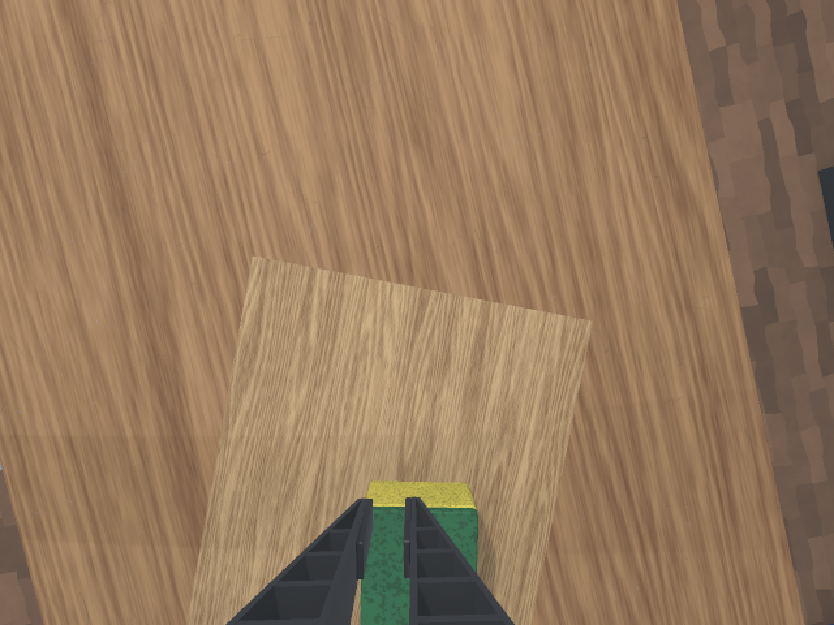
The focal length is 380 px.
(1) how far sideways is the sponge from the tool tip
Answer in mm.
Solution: Should be 6 millimeters left.
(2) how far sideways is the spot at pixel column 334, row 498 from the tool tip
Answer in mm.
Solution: Should be 47 millimeters left.
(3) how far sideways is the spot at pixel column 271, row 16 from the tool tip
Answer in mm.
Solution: Should be 89 millimeters left.
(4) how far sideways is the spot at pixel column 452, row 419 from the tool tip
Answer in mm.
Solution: Should be 37 millimeters right.
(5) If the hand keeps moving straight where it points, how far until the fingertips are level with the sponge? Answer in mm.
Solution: Roughly 91 millimeters ahead of the tips.
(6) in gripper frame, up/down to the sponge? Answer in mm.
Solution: Looks like 65 millimeters down.
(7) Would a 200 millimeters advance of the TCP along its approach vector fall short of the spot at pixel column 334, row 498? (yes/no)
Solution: no
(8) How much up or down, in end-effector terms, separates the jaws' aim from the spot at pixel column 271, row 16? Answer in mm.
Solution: A correction of 281 millimeters up.
